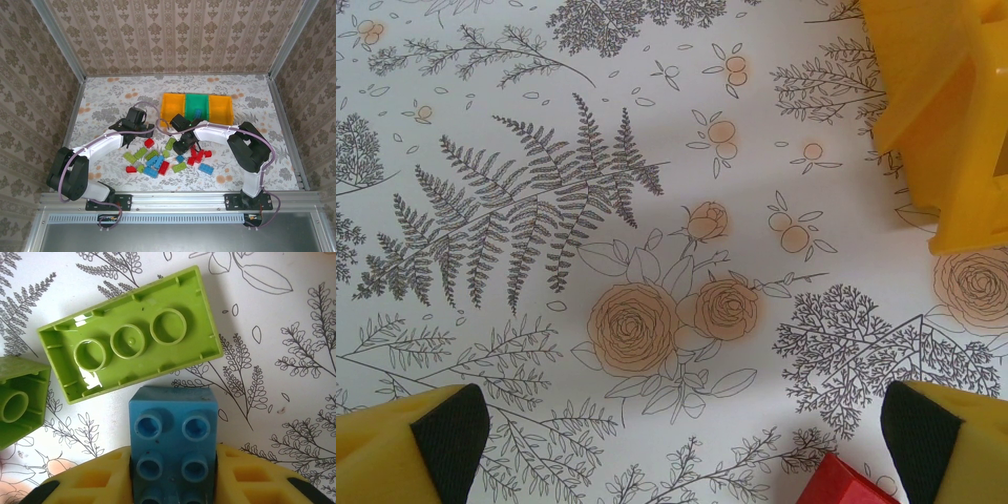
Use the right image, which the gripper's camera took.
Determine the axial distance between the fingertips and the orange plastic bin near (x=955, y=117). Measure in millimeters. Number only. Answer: 66
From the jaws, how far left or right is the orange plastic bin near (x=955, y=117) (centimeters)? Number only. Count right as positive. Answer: 8.8
